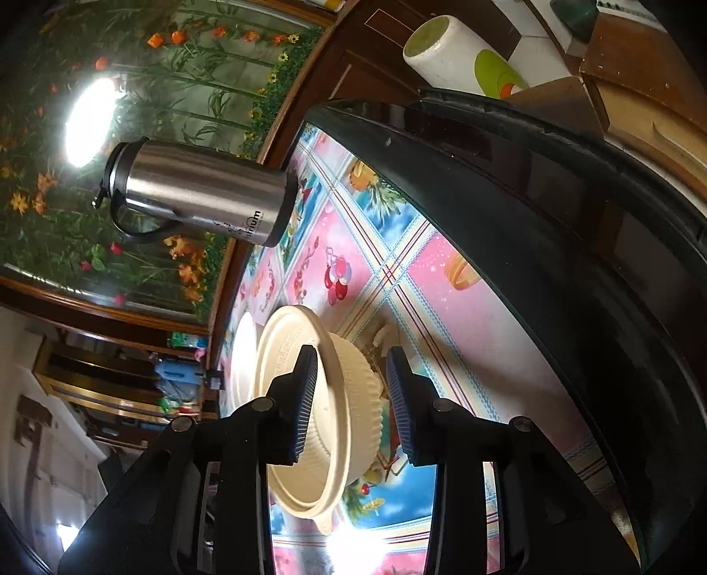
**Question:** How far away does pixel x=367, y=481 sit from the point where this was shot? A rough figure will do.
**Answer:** 6 in

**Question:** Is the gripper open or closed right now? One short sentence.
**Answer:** The gripper is open.

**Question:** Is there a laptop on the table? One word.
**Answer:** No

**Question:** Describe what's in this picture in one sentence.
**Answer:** A black two-fingered gripper is over a table with a colourful patterned cover, near a cream plastic container and a brushed-metal flask, with a floral glass panel in the background.

